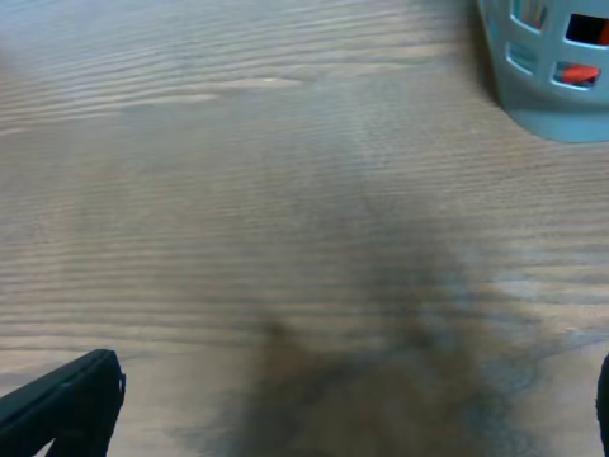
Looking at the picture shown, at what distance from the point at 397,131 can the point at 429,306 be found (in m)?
0.112

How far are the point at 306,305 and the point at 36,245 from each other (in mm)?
179

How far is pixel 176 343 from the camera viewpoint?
207 millimetres

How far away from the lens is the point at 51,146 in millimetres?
310

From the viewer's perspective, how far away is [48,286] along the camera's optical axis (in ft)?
0.793

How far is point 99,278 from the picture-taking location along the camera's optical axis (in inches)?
9.34

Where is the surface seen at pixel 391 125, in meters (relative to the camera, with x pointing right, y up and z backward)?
(0.054, 0.064, -0.252)

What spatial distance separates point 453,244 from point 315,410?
10.3 centimetres

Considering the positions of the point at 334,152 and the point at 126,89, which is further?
the point at 126,89

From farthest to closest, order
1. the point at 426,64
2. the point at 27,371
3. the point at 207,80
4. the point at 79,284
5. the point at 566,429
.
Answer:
the point at 207,80
the point at 426,64
the point at 79,284
the point at 27,371
the point at 566,429

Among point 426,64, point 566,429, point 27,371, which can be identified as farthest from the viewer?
point 426,64

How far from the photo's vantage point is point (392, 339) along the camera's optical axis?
0.608ft

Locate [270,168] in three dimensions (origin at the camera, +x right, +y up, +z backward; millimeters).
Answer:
(-20, 37, -254)

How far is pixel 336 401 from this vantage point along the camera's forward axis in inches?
6.96

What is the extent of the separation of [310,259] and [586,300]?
12.9cm

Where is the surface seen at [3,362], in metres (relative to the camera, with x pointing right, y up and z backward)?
(-0.159, -0.071, -0.222)

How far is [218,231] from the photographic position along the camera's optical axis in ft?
0.779

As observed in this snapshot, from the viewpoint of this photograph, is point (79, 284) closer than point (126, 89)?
Yes

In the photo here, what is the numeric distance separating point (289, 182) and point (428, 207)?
0.081m

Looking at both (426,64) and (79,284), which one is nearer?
(79,284)

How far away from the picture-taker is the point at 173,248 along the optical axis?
237 millimetres

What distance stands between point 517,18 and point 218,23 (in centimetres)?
25.5

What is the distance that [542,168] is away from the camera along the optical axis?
215 millimetres
